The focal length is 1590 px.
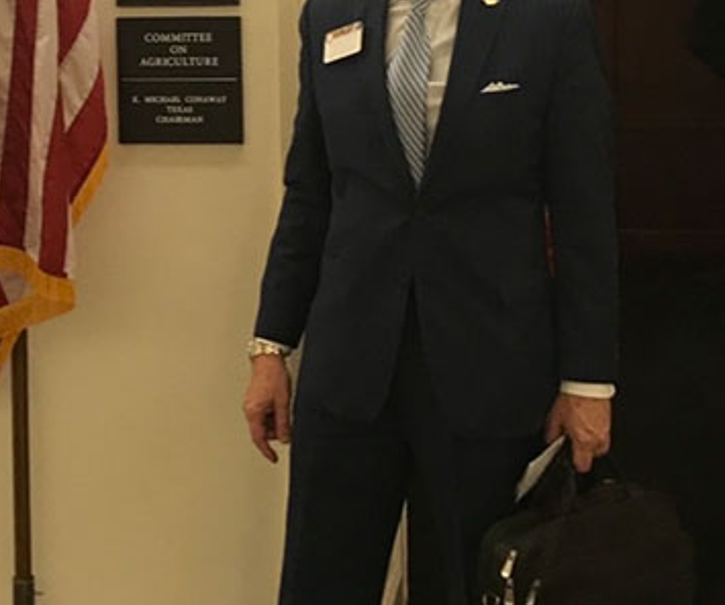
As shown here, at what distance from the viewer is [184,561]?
8.77 ft

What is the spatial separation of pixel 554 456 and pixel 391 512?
0.29 m

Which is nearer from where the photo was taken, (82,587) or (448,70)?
(448,70)

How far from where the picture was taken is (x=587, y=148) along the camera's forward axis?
6.88ft

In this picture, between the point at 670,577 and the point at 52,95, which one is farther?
the point at 52,95

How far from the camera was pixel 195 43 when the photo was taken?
2558 mm

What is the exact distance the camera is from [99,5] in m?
2.58

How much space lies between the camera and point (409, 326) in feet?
7.08

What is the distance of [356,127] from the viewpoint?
214 centimetres

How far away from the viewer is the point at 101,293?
2.64 metres

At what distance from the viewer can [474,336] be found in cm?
212

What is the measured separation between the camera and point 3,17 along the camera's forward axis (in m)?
2.45

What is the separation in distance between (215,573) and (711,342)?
3896 millimetres

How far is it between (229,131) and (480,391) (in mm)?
697

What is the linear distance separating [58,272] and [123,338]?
0.64 ft

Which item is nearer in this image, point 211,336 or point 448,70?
point 448,70

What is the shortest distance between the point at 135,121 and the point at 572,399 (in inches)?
35.7

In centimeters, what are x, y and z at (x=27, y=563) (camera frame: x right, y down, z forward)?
(-56, 44, 269)

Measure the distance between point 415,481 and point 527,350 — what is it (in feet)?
1.60

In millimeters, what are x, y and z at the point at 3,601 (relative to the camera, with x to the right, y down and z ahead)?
(-613, 511, 2730)

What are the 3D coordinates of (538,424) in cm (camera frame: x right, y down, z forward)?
(24, 17, 215)
